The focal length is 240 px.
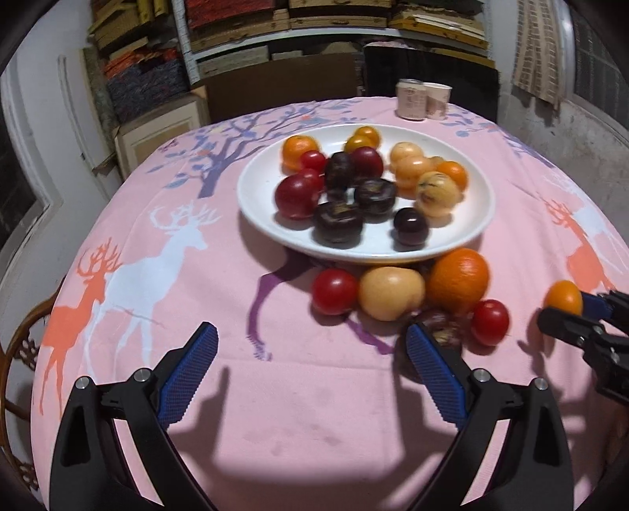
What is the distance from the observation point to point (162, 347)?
5.62 inches

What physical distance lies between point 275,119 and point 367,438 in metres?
0.567

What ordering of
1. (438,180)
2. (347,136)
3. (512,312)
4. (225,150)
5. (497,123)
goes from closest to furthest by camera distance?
(512,312)
(438,180)
(347,136)
(225,150)
(497,123)

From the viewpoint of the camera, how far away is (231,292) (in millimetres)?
175

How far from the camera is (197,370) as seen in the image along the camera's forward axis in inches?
3.38

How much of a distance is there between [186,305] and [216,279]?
0.106 ft

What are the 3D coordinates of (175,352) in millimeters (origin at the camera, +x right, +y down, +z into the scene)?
(-56, 39, 80)

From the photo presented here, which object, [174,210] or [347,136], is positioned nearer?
[174,210]

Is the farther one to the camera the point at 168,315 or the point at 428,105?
the point at 428,105

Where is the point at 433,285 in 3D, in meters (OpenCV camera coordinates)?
(0.070, 0.017, 0.130)

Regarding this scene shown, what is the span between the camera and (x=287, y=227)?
8.03 inches

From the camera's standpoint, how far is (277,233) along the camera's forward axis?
0.161m

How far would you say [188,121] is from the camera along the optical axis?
40.79 inches

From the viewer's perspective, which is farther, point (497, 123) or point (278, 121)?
point (497, 123)

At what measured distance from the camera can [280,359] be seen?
13.8 cm

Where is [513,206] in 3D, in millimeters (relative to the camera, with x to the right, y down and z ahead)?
(237, -59, 211)

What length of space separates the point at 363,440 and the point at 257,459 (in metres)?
0.059

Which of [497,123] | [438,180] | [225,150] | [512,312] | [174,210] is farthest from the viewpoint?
[497,123]

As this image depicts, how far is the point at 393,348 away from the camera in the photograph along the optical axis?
13.6 centimetres

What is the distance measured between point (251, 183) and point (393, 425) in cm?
23.6

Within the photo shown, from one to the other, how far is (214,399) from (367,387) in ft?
0.303

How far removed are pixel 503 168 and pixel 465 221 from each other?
0.667ft

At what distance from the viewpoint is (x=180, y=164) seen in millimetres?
377
